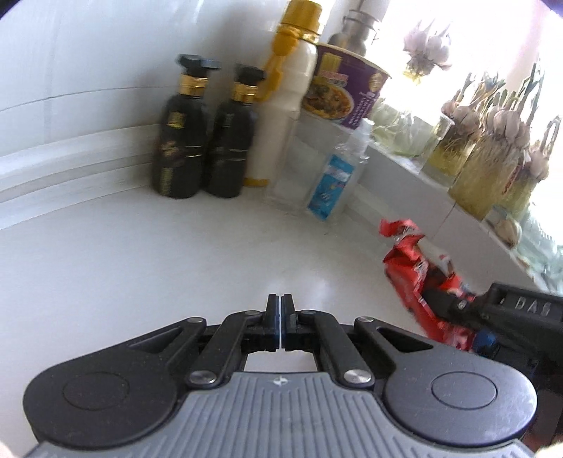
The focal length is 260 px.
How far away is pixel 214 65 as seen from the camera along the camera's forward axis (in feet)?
0.576

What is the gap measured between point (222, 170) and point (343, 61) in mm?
183

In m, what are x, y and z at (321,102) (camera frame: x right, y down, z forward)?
(0.045, -0.158, 0.272)

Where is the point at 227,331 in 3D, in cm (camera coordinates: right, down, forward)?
(-1.9, 3.2, 8.3)

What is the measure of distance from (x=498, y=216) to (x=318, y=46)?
0.912 feet

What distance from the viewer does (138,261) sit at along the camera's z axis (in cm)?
16.1

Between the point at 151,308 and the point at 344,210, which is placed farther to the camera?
the point at 344,210

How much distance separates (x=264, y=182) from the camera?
0.934ft

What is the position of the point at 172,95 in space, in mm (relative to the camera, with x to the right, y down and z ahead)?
(-109, -141, 213)

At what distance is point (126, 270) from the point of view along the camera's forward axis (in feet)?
0.499

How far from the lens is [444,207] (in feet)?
0.726

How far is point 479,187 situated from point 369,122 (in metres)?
0.133

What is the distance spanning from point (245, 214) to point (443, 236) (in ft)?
0.654

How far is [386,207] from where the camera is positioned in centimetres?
25.4

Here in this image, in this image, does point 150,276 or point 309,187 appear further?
point 309,187

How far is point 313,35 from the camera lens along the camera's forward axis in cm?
19.6

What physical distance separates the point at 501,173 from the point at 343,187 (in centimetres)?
17.2

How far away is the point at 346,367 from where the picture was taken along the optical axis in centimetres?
6.1

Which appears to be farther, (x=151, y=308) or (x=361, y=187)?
(x=361, y=187)

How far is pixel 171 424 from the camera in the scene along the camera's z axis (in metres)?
0.040

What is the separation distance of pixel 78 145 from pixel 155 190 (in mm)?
90
